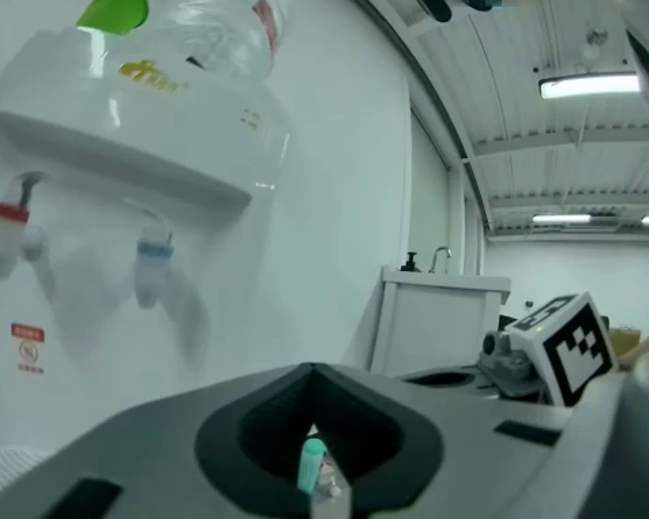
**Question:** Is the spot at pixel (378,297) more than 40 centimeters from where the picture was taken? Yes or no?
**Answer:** yes

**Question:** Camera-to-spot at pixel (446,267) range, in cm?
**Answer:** 230.3 centimeters

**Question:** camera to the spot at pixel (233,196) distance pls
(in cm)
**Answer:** 18.0 centimeters

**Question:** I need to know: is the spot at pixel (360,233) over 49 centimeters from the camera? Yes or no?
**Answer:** yes

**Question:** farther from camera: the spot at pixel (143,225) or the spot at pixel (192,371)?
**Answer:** the spot at pixel (192,371)

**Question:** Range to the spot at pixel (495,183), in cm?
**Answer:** 297.1 centimeters

